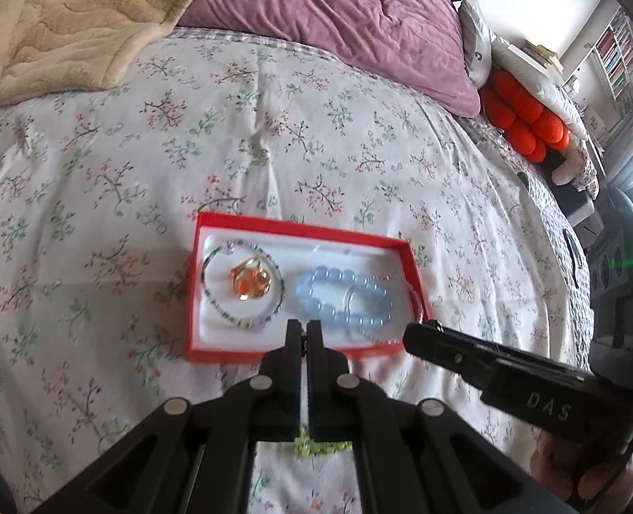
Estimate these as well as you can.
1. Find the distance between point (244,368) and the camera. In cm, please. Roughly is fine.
19
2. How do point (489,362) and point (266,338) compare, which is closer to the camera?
point (489,362)
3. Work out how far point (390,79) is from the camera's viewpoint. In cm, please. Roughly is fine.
53
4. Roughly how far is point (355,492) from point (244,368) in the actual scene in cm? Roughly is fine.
14
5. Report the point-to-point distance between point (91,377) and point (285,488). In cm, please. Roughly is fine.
17
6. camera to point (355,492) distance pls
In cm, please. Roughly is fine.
16
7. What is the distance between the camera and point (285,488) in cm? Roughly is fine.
15
